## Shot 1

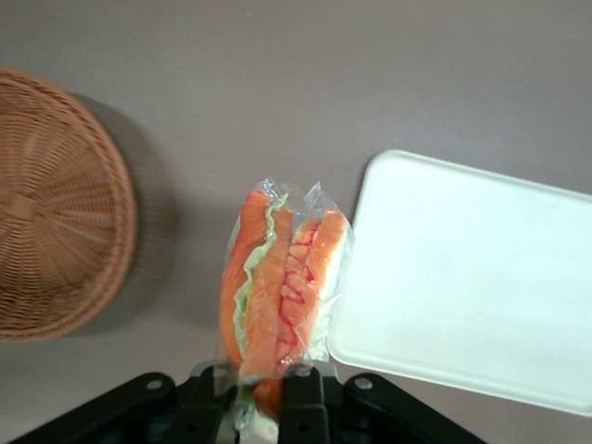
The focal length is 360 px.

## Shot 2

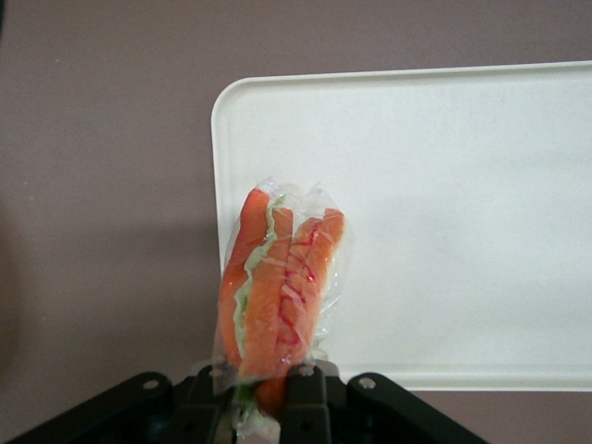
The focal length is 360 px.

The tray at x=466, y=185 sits 296 mm from the camera.
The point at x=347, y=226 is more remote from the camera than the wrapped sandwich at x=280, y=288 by 167 mm.
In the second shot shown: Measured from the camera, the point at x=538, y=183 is 292 mm away.
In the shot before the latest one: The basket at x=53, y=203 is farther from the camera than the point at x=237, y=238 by 252 mm.
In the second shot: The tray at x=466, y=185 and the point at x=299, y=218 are 179 mm apart.
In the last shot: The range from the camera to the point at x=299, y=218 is 185 mm.
